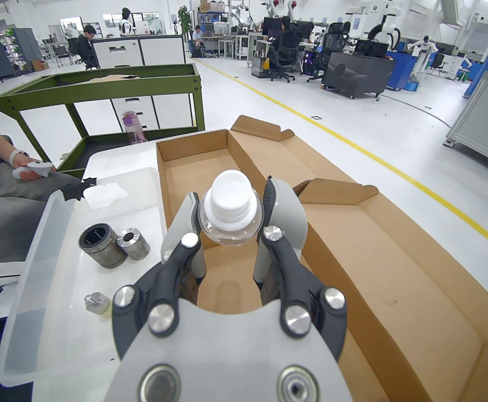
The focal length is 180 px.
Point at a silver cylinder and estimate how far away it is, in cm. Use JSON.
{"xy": [100, 242], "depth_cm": 28.6}
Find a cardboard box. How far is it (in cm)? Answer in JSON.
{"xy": [417, 318], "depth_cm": 21.9}
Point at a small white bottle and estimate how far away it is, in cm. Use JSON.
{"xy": [231, 217], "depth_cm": 9.4}
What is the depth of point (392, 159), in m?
1.689
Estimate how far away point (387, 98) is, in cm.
327.9
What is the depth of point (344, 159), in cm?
166.3
